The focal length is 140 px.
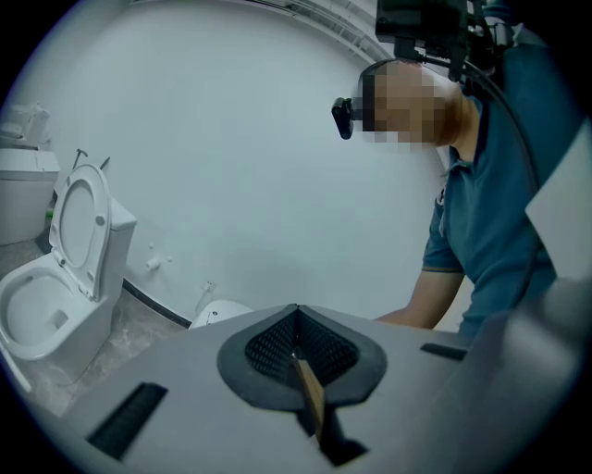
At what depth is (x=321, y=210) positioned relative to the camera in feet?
2.773

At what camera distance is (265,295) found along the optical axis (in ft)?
2.840

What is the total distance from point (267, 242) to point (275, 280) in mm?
253

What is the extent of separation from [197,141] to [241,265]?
0.754 metres

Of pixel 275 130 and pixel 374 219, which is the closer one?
pixel 275 130

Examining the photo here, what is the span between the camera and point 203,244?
2.332ft

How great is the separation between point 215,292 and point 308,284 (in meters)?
0.613

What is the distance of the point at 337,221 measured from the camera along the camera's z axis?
887mm

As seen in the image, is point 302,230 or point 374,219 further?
point 374,219

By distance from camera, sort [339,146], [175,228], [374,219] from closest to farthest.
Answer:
1. [175,228]
2. [339,146]
3. [374,219]

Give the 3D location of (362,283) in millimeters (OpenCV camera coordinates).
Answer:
(558, 380, 1059)

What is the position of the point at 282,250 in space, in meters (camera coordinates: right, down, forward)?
(-0.072, 0.076, 0.834)

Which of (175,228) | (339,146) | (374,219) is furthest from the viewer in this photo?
(374,219)

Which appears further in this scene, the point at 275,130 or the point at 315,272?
the point at 315,272

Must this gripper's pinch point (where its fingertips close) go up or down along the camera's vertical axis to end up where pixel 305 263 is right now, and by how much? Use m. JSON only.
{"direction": "down", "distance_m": 0.112}

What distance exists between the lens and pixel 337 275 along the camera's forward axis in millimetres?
974

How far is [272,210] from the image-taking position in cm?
77.2

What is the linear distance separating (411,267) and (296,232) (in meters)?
1.328

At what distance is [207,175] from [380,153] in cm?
118.2

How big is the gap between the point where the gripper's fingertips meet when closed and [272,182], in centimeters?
73.7

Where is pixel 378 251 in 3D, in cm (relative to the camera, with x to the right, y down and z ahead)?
(68.6, 11.1, 103.7)

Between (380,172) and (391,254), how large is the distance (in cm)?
69.5

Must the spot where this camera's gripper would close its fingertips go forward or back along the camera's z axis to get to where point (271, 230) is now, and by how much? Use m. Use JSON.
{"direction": "forward", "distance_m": 0.682}

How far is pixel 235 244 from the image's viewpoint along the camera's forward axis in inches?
29.82

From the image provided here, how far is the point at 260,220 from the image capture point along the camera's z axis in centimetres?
76.6

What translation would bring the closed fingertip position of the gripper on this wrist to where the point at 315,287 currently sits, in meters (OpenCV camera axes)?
(0.142, 0.298, 0.839)

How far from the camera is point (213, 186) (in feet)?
2.179
